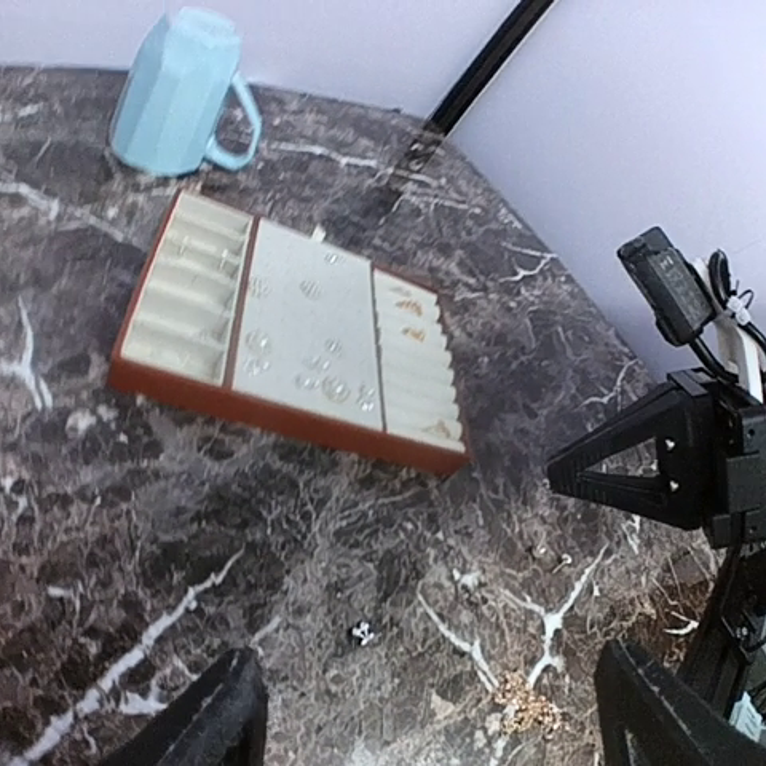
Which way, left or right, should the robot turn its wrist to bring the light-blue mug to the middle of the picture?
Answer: left
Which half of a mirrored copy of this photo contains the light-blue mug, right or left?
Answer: right
